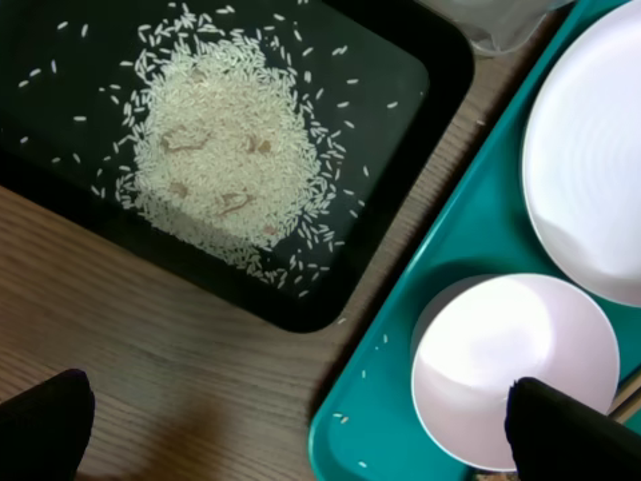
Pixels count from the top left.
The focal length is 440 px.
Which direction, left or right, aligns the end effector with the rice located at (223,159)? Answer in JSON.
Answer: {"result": "left"}
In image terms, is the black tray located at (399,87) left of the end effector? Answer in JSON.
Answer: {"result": false}
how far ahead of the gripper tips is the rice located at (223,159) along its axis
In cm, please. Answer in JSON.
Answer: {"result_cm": 18.1}
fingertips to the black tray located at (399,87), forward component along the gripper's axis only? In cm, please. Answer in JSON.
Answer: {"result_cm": 20.7}
